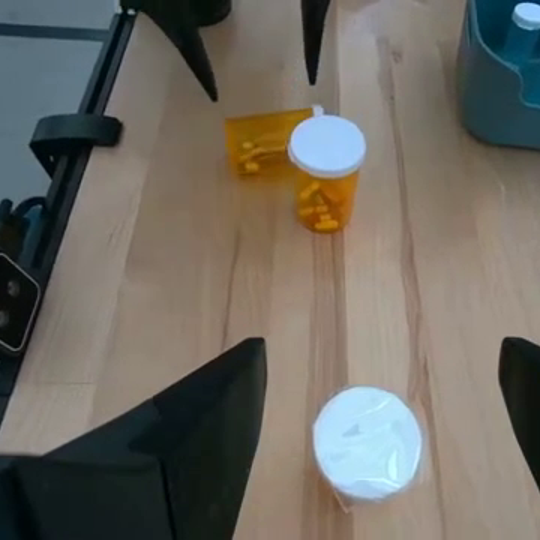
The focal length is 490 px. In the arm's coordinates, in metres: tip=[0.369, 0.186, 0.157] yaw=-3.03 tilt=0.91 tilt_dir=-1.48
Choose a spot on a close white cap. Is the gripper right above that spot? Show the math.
Close white cap: at (368, 437)
Spot straight below the gripper: (354, 449)
Offset right in the image ≈ 0.006 m
Offset up in the image ≈ 0.005 m
Image right, in the arm's axes = (cos(yaw), sin(yaw)) = (cos(-3.03), sin(-3.03)) = (-0.994, -0.111)
Image up, in the arm's axes = (-sin(yaw), cos(yaw)) = (0.111, -0.994)
Move = offset right · image right + offset up · image up = 0.006 · (-0.994, -0.111) + 0.005 · (0.111, -0.994) = (-0.005, -0.006) m
Goal = tip + move = (0.369, 0.186) + (-0.005, -0.006) = (0.364, 0.180) m
Length of the move = √((-0.005)² + (-0.006)²) = 0.008 m
Lined up (within 0.02 m)? 0.008 < 0.02, so yes
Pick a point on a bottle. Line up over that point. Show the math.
Bottle: at (521, 32)
Spot straight below the gripper: (354, 449)
Offset right in the image ≈ 0.136 m
Offset up in the image ≈ 0.316 m
Image right, in the arm's axes = (cos(yaw), sin(yaw)) = (cos(-3.03), sin(-3.03)) = (-0.994, -0.111)
Image up, in the arm's axes = (-sin(yaw), cos(yaw)) = (0.111, -0.994)
Move = offset right · image right + offset up · image up = 0.136 · (-0.994, -0.111) + 0.316 · (0.111, -0.994) = (-0.100, -0.329) m
Goal = tip + move = (0.369, 0.186) + (-0.100, -0.329) = (0.269, -0.143) m
Length of the move = √((-0.100)² + (-0.329)²) = 0.344 m
Lined up before the move (within 0.02 m)? 0.344 ≥ 0.02, so no
